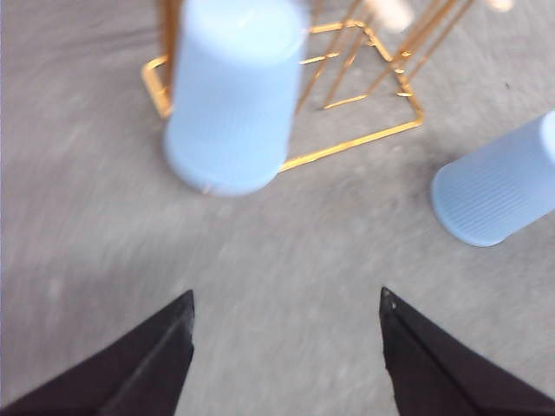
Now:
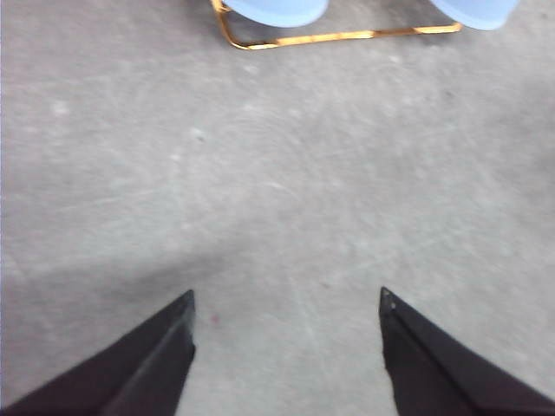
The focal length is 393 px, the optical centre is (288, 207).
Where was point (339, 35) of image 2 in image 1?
[304, 160]
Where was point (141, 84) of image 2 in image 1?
[124, 252]
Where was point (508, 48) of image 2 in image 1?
[472, 132]
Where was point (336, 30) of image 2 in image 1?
[300, 154]
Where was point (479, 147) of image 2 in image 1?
[446, 248]
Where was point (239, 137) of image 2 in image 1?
[217, 286]
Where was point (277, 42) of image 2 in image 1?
hidden
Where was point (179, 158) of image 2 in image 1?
hidden
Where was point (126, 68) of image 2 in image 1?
[108, 238]
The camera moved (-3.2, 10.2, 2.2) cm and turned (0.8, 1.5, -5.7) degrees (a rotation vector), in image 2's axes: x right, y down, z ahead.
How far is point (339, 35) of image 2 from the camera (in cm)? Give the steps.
In image 1: (304, 160)
Lens distortion: small
With the camera's turn undone = (304, 160) rotated by (-0.8, -1.5, 5.7) degrees = (298, 167)
Disparity in y = 167 - 35 = 132 px
Pixels from centre = 167 - 207 = -40 px
Depth = (focal length * move down - pixels from centre * move ahead) / disparity = (393 * 10.2 - (-40) * 2.2) / 132 = (4008.6 - (-88)) / 132 = 4096.6 / 132 = 31.0 cm
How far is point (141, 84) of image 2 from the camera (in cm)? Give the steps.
In image 1: (124, 252)
Lens distortion: small
With the camera's turn undone = (124, 252) rotated by (-0.8, -1.5, 5.7) degrees = (108, 241)
Disparity in y = 241 - 84 = 157 px
Pixels from centre = 241 - 207 = 34 px
Depth = (focal length * move down - pixels from centre * move ahead) / disparity = (393 * 10.2 - 34 * 2.2) / 157 = (4008.6 - 74.8) / 157 = 3933.8 / 157 = 25.1 cm
